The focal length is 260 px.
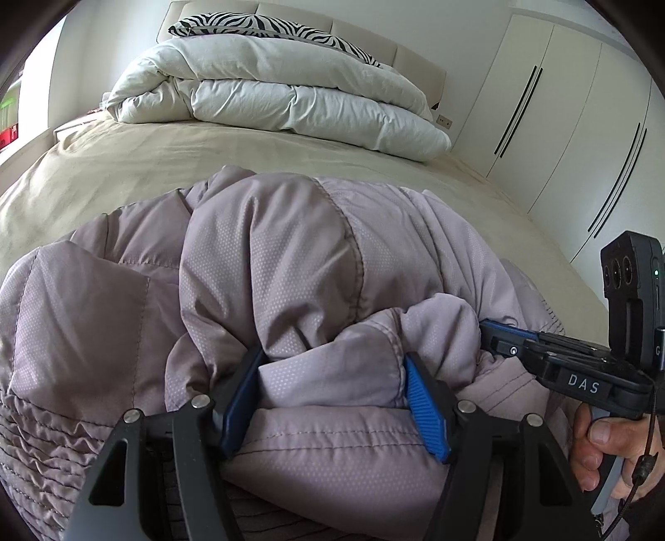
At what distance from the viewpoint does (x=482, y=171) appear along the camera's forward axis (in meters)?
1.644

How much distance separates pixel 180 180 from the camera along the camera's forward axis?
24.0cm

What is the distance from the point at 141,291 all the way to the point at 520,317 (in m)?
0.241

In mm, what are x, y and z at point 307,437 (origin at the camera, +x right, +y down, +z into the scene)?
(-8, 49, 74)

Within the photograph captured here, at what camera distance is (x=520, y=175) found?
1.343 meters

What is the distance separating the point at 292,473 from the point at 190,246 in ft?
0.365

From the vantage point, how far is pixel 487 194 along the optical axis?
0.738 meters

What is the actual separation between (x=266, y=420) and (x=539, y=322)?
23.0cm

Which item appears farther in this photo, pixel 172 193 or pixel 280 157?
pixel 280 157

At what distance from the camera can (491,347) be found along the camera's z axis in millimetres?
148

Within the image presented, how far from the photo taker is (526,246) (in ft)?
1.679

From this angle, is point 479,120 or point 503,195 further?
point 479,120

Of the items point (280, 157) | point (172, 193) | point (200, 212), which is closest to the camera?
point (200, 212)

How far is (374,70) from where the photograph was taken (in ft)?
1.558

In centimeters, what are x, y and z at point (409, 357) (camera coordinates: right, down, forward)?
(3.3, 3.0, 10.4)

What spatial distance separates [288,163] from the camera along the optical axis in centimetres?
36.6

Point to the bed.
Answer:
(124,166)

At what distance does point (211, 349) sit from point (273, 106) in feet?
1.883
